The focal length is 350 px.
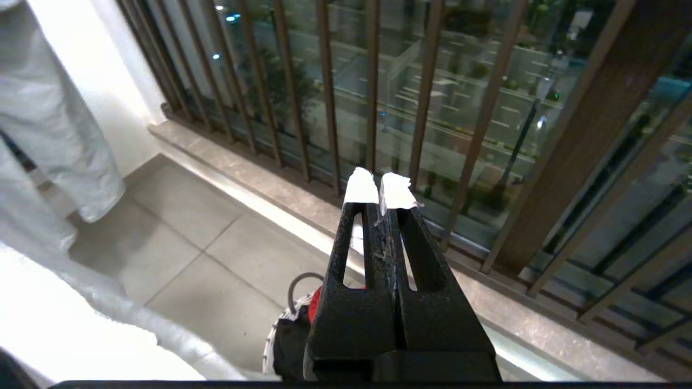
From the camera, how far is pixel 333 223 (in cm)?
113.3
